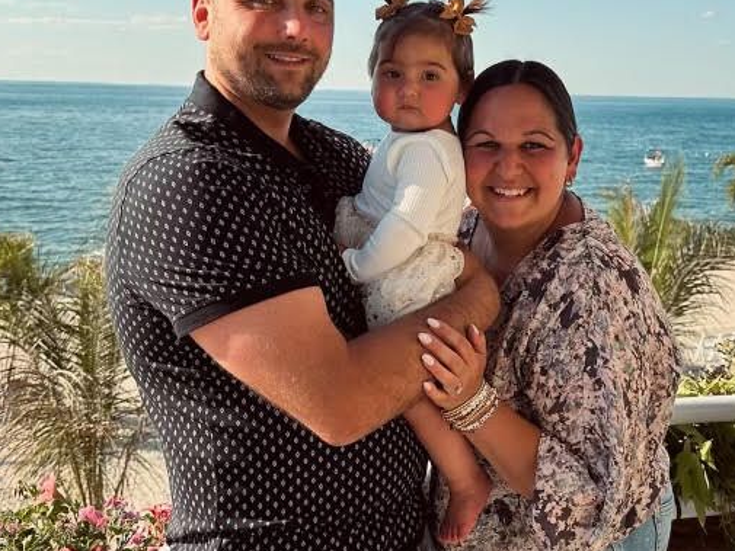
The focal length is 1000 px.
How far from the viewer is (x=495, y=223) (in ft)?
6.69

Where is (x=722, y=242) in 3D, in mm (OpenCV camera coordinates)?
(4761, -439, 13130)

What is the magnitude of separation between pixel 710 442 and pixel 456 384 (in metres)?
0.97

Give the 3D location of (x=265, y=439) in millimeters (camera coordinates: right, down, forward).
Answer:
(-163, 265, 1685)

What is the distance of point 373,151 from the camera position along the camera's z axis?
7.46ft

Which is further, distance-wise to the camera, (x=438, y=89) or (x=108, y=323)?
(x=108, y=323)

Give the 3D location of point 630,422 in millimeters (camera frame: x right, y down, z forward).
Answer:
(489, 272, 1856)

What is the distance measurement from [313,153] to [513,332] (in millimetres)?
576

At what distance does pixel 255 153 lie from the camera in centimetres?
176

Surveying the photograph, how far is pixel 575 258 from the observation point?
1.83 m

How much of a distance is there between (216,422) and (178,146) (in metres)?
0.45

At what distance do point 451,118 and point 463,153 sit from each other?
29 centimetres

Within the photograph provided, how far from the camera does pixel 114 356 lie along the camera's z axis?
10.9 meters

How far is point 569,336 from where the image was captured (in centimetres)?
180

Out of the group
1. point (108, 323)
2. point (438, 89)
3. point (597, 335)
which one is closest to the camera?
point (597, 335)

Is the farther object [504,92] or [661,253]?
[661,253]

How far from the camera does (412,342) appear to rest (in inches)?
66.3

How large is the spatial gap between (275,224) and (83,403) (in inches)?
392

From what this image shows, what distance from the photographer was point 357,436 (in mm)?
1613

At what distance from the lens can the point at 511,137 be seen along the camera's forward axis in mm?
1959

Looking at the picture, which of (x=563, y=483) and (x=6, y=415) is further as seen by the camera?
(x=6, y=415)

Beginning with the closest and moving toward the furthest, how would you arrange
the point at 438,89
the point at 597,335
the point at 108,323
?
the point at 597,335
the point at 438,89
the point at 108,323

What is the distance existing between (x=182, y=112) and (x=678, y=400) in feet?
4.32
